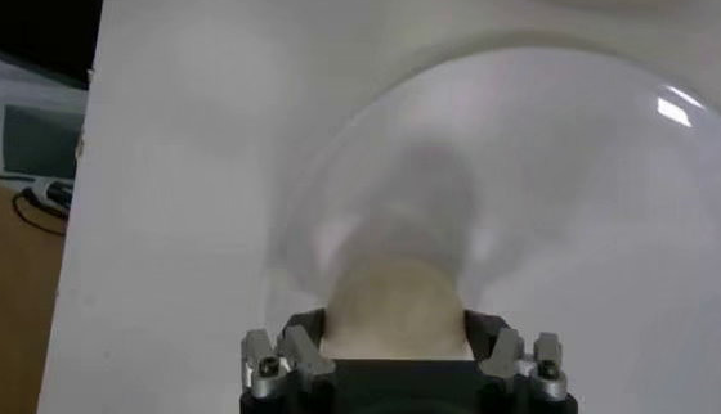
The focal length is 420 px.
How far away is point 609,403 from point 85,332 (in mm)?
324

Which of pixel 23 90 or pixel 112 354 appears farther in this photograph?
pixel 23 90

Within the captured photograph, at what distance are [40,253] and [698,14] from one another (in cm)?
119.8

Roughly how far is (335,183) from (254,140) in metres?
0.061

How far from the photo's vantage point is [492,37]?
263mm

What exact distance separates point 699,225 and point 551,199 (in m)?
0.088

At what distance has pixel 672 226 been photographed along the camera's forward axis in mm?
247

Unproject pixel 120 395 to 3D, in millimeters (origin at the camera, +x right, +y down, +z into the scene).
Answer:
(-147, 115, 257)

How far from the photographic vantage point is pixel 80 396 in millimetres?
258

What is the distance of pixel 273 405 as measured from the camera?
13.8 centimetres

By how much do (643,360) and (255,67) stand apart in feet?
0.985

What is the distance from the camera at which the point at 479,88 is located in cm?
23.8

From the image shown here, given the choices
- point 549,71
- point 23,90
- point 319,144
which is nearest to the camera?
point 549,71

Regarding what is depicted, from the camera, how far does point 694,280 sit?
244 mm

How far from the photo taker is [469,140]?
9.73 inches

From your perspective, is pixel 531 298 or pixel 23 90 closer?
pixel 531 298

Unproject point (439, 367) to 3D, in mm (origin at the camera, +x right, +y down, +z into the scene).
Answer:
(30, 61, 156)

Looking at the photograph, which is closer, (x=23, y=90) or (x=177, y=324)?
(x=177, y=324)

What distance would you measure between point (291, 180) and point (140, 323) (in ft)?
0.418

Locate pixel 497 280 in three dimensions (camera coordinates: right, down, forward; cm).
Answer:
(8.4, 4.5, 25.3)

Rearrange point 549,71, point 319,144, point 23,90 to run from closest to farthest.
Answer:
point 549,71 < point 319,144 < point 23,90

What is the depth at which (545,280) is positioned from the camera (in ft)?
0.827

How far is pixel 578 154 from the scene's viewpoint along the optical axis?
0.248 meters
